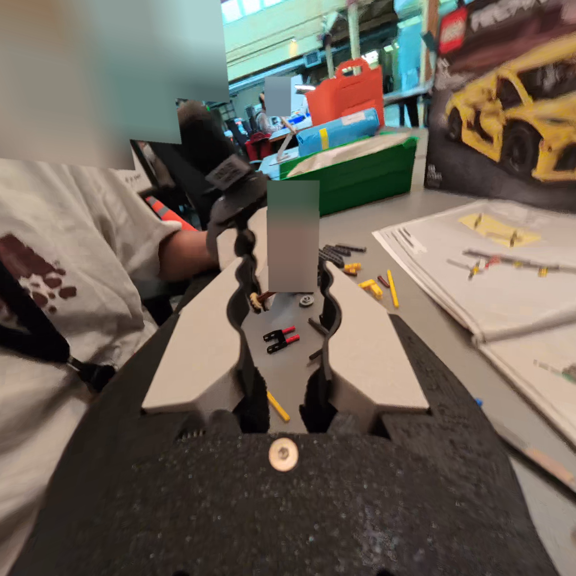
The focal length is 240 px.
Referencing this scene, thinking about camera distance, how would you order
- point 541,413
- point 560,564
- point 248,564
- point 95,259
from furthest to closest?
point 95,259, point 541,413, point 560,564, point 248,564

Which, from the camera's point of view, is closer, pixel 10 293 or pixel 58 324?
pixel 10 293

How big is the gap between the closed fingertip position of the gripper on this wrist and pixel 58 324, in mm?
252

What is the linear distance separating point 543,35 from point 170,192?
2.838 m

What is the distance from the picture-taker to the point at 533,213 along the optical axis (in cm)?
33.5

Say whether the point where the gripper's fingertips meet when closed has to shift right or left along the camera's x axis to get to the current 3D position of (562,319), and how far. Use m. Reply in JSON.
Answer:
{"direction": "right", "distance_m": 0.223}

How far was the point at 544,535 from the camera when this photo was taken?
0.122m

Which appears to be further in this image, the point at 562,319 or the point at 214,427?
the point at 562,319

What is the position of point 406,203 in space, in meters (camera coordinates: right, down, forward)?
(0.236, -0.169, 0.483)

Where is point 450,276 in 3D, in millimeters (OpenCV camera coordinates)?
(188, -13, 280)

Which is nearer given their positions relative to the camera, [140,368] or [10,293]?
[140,368]

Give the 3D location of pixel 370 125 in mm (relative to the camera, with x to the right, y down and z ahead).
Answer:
(371, -737, 1094)

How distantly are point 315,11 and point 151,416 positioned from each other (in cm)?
720.9

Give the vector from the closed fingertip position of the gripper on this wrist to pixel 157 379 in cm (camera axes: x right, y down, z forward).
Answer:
(-3.6, 4.1, -8.3)

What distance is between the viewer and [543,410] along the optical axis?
0.158m

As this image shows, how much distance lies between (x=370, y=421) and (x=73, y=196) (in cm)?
35.9

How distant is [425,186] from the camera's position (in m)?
0.511

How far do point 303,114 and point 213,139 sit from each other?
427.5 centimetres

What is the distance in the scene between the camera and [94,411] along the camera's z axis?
61 mm

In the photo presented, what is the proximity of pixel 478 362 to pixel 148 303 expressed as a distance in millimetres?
544

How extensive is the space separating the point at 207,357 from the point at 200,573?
4.6cm

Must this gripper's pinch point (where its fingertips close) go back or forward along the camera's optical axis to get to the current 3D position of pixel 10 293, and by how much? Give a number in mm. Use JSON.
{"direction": "forward", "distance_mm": 51}

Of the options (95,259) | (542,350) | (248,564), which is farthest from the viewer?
(95,259)

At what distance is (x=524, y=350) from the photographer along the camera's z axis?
0.192m

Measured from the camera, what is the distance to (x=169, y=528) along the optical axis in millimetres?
41

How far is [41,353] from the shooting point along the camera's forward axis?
0.733 ft

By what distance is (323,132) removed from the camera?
1105mm
